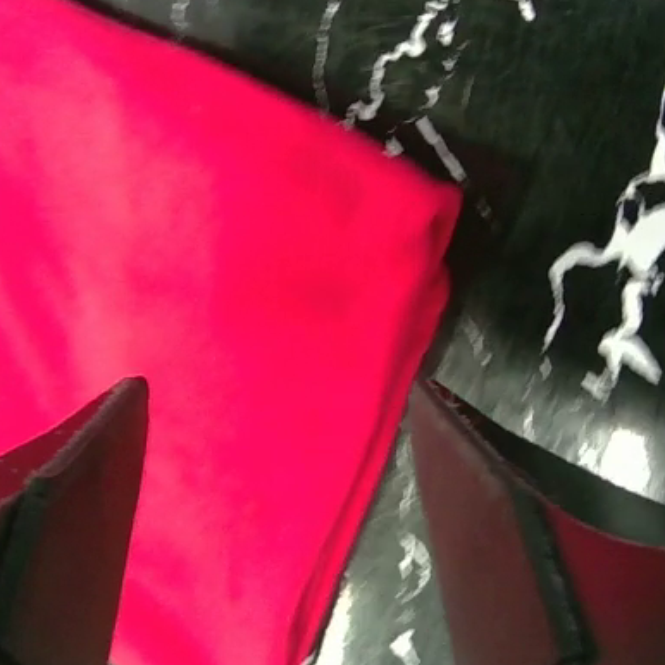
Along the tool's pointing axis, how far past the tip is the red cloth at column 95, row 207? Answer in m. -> 0.07 m
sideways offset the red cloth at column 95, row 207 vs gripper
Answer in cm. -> Left: 5 cm
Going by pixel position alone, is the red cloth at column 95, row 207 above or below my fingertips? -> Above
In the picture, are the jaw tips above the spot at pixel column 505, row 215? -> No
